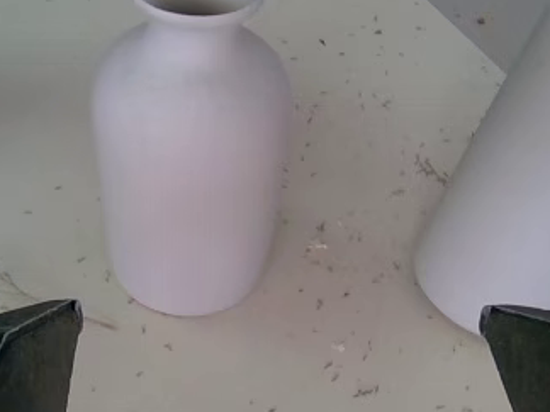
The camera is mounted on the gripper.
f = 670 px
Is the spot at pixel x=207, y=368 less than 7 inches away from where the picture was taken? No.
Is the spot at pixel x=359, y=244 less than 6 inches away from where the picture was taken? No.
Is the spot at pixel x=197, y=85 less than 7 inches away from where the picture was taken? No.
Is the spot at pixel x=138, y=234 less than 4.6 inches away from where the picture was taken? No.
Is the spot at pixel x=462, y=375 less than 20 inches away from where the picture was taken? Yes.
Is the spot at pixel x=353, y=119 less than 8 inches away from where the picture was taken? No.
